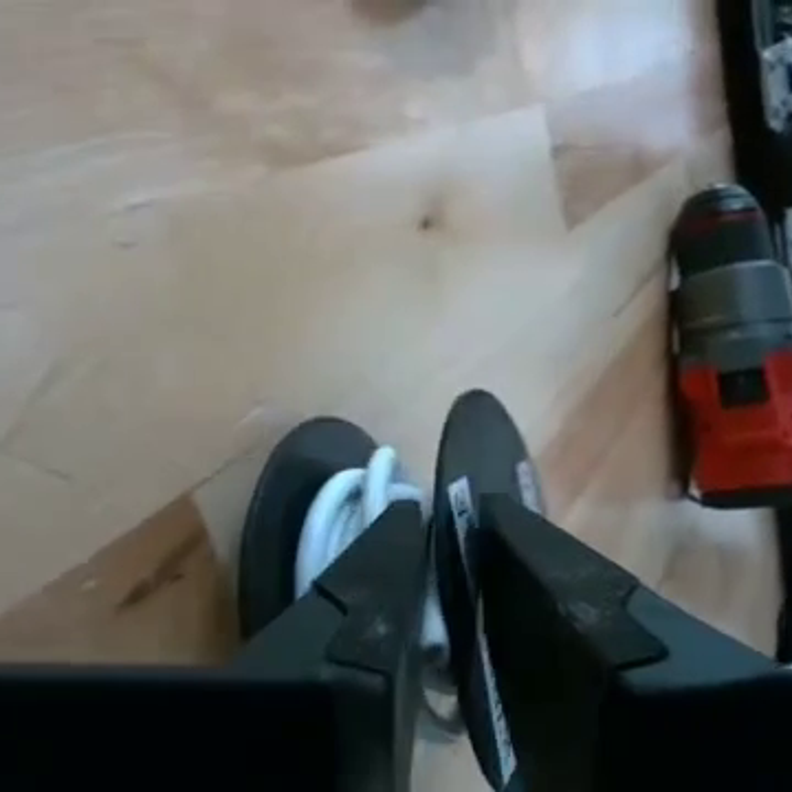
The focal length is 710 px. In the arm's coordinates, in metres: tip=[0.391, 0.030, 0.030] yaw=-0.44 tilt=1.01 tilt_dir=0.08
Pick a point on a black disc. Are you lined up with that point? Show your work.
Black disc: at (328, 447)
Where the gripper would land, going straight down: (284, 516)
Offset right in the image ≈ 0.014 m
Offset up in the image ≈ 0.013 m
Image right, in the arm's axes = (cos(yaw), sin(yaw)) = (cos(-0.44), sin(-0.44)) = (0.905, -0.426)
Image up, in the arm's axes = (-sin(yaw), cos(yaw)) = (0.426, 0.905)
Move = offset right · image right + offset up · image up = 0.014 · (0.905, -0.426) + 0.013 · (0.426, 0.905) = (0.018, 0.006) m
Goal = tip + move = (0.391, 0.030) + (0.018, 0.006) = (0.409, 0.036) m
Length of the move = √(0.018² + 0.006²) = 0.019 m
Lined up (within 0.02 m)? 0.019 < 0.02, so yes
